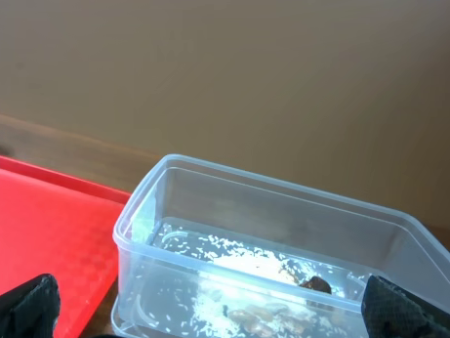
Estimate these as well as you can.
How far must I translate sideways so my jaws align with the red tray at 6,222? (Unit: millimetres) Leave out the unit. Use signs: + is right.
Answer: -241
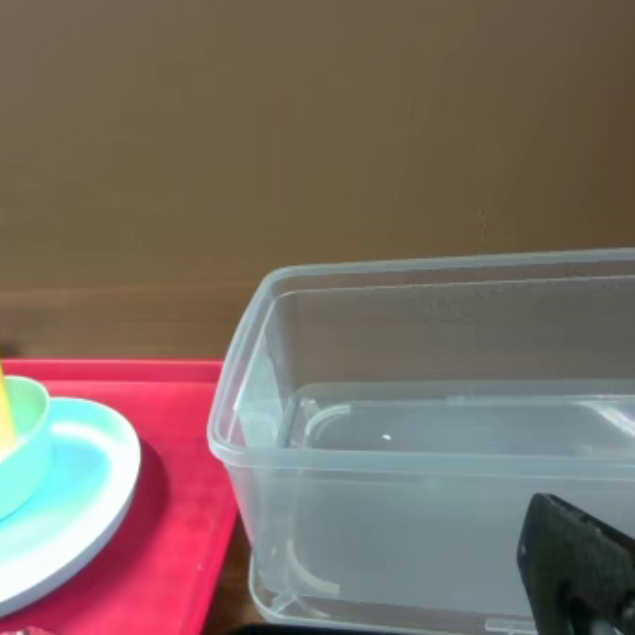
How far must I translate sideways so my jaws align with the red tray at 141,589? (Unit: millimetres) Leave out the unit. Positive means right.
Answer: -47
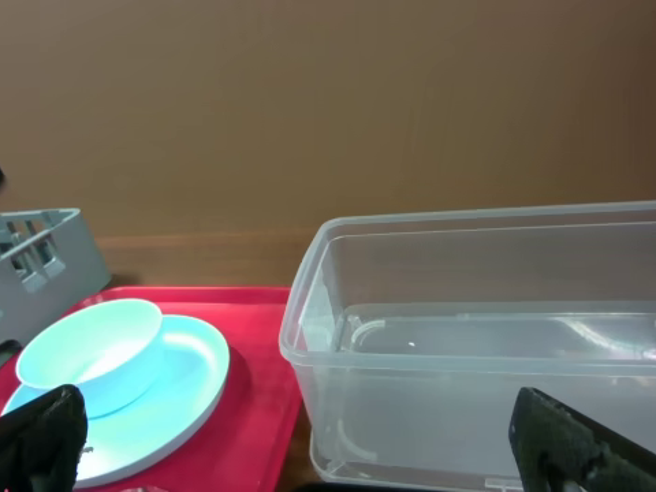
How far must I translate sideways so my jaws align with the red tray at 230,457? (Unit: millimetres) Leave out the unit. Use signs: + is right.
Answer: -47
